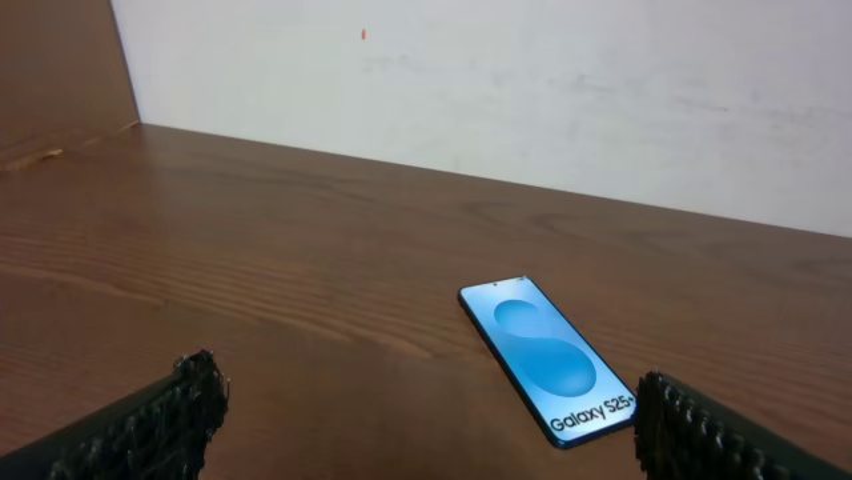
Please report the distance between the fingertips and the phone at pixel (575, 394). (Unit: millimeters)
Around 237 millimetres.
